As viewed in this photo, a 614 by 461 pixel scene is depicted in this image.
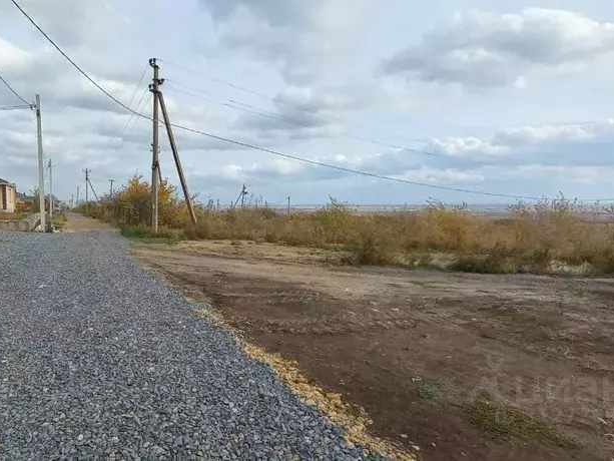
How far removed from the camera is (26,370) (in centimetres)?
390

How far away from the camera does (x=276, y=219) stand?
78.4 ft

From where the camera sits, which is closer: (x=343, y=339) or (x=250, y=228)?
(x=343, y=339)

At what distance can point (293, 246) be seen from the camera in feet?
66.1

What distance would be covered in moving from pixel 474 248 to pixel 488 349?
44.9 ft

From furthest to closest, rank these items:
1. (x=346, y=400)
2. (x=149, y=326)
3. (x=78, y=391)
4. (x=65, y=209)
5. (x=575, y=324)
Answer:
(x=65, y=209) → (x=575, y=324) → (x=149, y=326) → (x=346, y=400) → (x=78, y=391)

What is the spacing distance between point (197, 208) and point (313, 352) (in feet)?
64.5

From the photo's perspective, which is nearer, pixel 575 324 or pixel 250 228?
pixel 575 324

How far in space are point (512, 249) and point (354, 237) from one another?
6318mm

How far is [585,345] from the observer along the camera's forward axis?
271 inches

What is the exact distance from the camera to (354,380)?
15.7ft

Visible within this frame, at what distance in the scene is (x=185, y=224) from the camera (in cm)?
2229

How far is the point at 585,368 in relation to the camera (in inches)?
232

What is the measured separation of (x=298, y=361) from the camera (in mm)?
5242

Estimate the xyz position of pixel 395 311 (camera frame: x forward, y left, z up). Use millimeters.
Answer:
(8289, -1376, -1301)

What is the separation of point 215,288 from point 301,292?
1635mm

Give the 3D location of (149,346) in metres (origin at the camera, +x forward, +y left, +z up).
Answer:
(4.88, 1.61, -1.18)

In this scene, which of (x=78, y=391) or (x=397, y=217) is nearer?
(x=78, y=391)

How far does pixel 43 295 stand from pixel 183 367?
4.07 m

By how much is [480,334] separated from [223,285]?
15.5 ft

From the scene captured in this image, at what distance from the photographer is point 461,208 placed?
22.9m

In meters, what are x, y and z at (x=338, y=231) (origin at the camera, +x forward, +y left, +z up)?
(22.19, -1.27, -0.02)

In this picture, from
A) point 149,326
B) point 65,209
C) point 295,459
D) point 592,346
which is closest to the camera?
point 295,459
